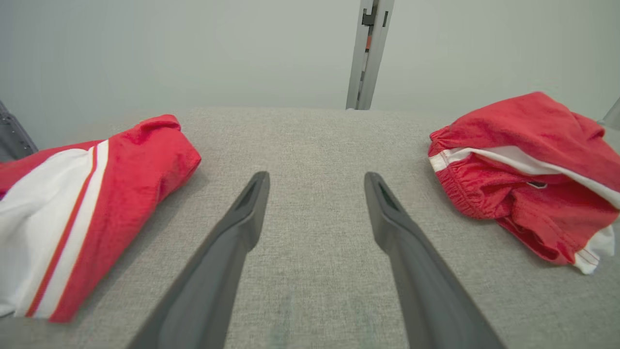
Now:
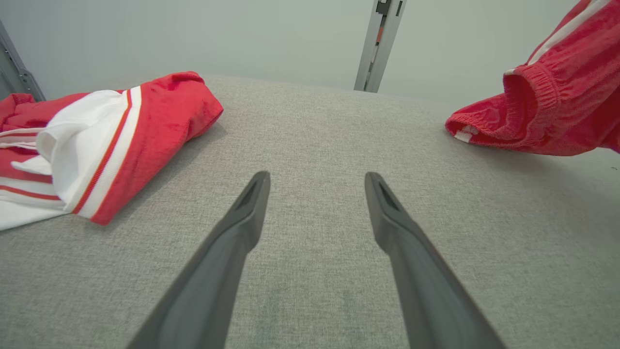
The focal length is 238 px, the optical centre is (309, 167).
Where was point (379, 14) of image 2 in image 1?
[366, 26]
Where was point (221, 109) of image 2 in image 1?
[198, 159]
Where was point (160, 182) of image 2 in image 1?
[132, 255]
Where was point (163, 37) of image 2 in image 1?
[146, 68]
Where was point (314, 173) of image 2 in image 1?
[307, 224]
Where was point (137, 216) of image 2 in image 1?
[105, 303]
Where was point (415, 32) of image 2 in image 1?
[404, 40]
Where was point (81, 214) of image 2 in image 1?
[37, 315]
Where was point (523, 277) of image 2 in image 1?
[558, 334]
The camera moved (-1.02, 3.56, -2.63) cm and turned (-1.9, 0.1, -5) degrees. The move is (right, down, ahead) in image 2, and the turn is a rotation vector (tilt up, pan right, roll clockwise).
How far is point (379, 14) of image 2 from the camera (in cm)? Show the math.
Match in image 1: (366, 26)
Lens distortion: small
Corrected for the turn = (366, 26) rotated by (1.9, -0.1, 5) degrees = (379, 21)
Parallax in y = 21 - 14 = 7 px, too small to triangulate
Depth by eye ≈ 60.6 cm
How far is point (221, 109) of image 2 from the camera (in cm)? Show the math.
Match in image 1: (198, 159)
Lens distortion: small
Corrected for the turn = (198, 159) rotated by (1.9, -0.1, 5) degrees = (199, 141)
Parallax in y = 141 - 109 = 32 px
Pixels from centre = 141 - 167 = -26 px
Depth = (focal length * move down - pixels from centre * move ahead) / parallax = (238 * 3.56 - (-26) * (-2.63)) / 32 = (847.28 - 68.38) / 32 = 778.9 / 32 = 24.3 cm
